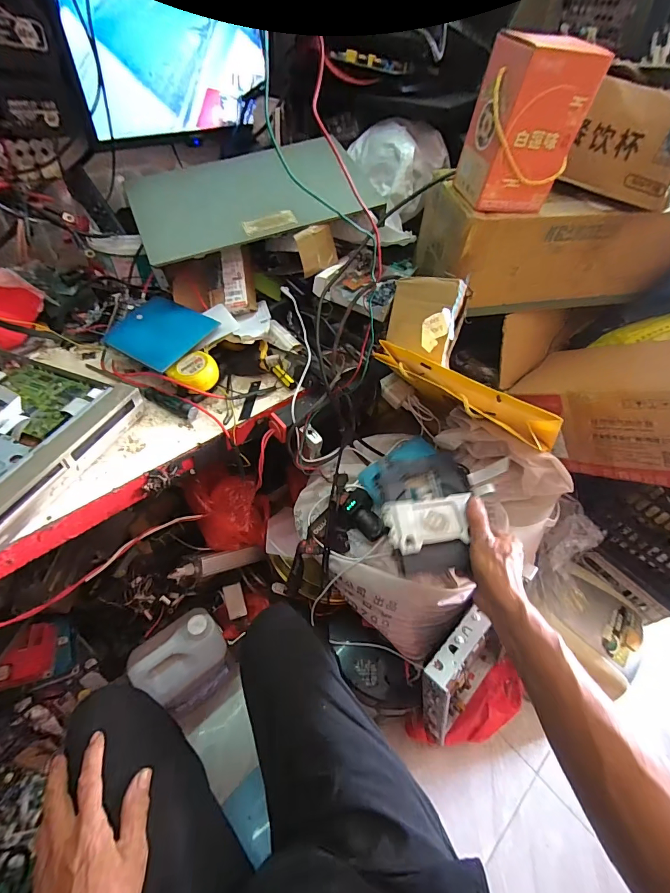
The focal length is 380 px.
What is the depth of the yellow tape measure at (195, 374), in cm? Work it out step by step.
Edge pixels: (170, 380), (208, 352)
Actual span ≈ 7.5 cm
Span in the image = √((208 − 170)² + (380 − 352)²) = 47 px
Depth = focal length × actual span ÷ span in the image = 380 × 7.5 ÷ 47 = 60.6 cm
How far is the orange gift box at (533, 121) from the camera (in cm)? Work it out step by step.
Edge pixels: (558, 35), (499, 213)
Actual span ≈ 27.3 cm
Span in the image = √((558 − 499)² + (213 − 35)²) = 188 px
Depth = focal length × actual span ÷ span in the image = 380 × 27.3 ÷ 188 = 55.2 cm
